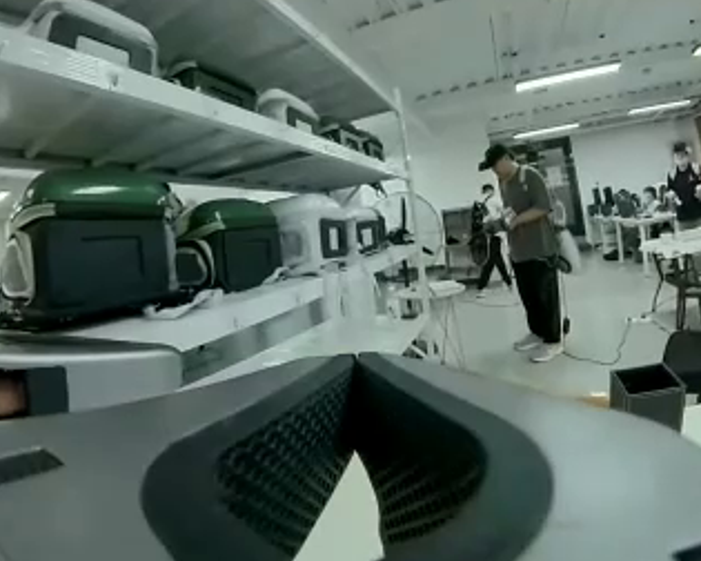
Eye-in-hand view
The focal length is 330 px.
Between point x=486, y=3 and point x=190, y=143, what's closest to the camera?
point x=190, y=143
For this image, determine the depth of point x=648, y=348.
190.9 centimeters
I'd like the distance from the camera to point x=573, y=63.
291.7 centimeters
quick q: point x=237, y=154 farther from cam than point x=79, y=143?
yes
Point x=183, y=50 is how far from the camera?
87.2 centimeters
